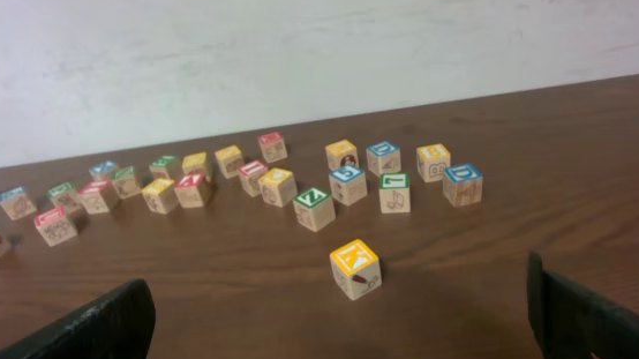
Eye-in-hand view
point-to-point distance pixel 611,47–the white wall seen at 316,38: 46.0 cm
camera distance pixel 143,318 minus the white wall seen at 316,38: -46.5 cm
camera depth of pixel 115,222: 46.7 cm
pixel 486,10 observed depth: 53.2 cm
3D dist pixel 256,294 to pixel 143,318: 24.6 cm
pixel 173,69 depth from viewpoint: 58.4 cm
